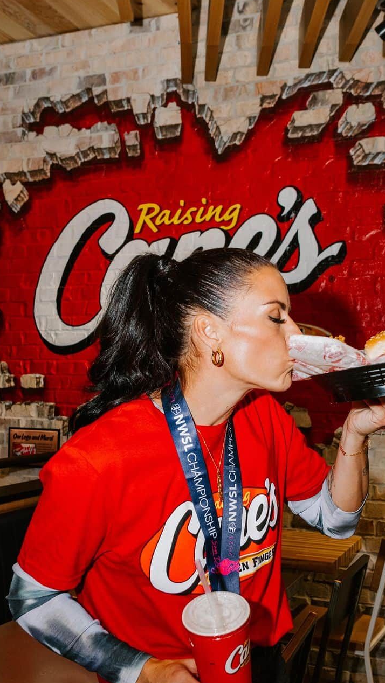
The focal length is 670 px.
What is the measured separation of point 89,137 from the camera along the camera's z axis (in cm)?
399

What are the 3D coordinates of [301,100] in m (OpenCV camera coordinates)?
(0.57, -1.24, 3.55)

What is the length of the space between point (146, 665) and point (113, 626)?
0.15 metres

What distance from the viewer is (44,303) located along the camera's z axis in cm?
406

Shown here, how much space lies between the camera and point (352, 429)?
134 cm

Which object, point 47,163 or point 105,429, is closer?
point 105,429

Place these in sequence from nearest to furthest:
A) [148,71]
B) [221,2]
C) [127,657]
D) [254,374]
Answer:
[127,657] → [254,374] → [221,2] → [148,71]

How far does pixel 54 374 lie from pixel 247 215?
1.48m

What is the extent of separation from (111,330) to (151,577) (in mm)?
477

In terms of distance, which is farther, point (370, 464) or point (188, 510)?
point (370, 464)

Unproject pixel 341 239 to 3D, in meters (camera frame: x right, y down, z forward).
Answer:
(0.77, -0.52, 3.45)

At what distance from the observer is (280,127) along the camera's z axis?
3593 millimetres

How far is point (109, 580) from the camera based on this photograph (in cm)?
113

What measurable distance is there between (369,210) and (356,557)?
5.76ft

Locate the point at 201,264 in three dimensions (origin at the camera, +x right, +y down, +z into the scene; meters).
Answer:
(0.02, -0.15, 1.29)

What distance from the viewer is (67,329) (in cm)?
399

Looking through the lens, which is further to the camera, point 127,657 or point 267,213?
point 267,213

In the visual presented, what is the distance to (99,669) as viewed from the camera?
40.2 inches

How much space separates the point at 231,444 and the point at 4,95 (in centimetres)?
363

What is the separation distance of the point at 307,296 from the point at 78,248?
4.56 feet

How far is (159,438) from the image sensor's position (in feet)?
3.78

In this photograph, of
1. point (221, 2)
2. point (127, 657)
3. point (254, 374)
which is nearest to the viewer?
point (127, 657)

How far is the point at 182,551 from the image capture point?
112 centimetres
